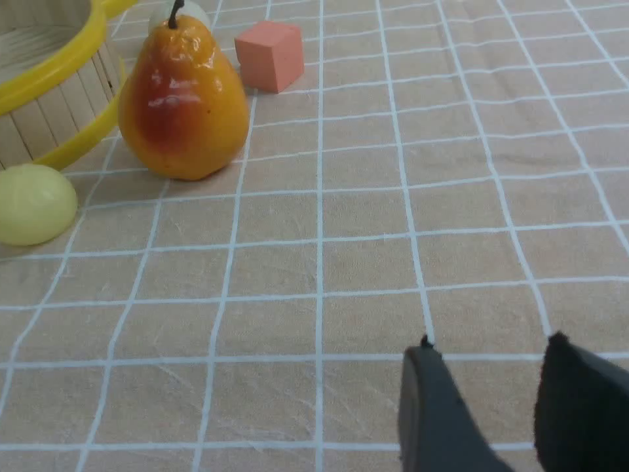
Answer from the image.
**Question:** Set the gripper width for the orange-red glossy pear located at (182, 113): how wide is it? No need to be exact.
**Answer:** 8 cm.

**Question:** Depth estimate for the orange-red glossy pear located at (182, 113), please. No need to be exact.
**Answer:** 33 cm.

